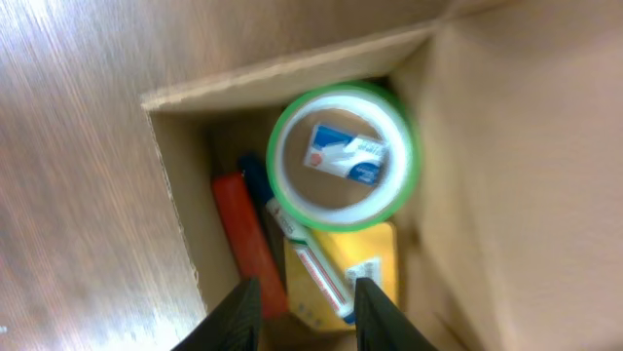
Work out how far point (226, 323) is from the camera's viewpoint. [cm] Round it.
6cm
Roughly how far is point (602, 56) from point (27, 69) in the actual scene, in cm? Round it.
35cm
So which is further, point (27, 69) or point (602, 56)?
point (27, 69)
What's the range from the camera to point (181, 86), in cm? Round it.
23cm
